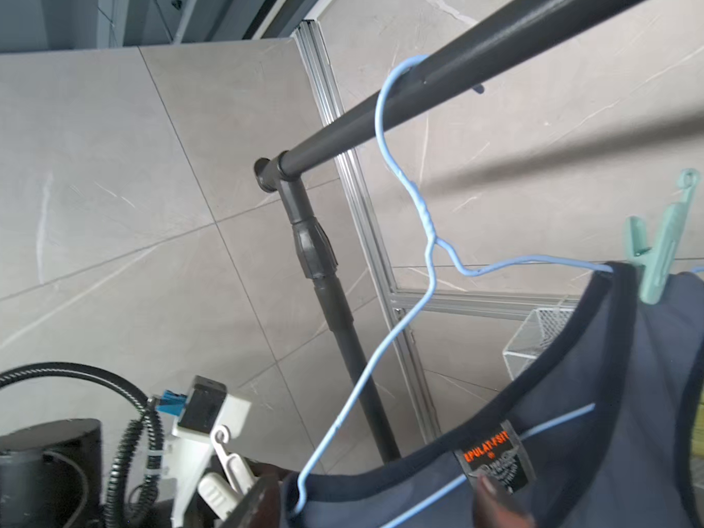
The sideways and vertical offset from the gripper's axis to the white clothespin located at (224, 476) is 0.112 meters left and 0.129 meters down.
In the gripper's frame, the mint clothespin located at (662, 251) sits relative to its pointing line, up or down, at 0.014 meters up.
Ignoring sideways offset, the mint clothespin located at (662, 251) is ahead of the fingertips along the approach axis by 0.140 meters.
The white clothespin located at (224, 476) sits 0.199 meters from the gripper's fingertips.
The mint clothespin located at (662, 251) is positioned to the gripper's right.
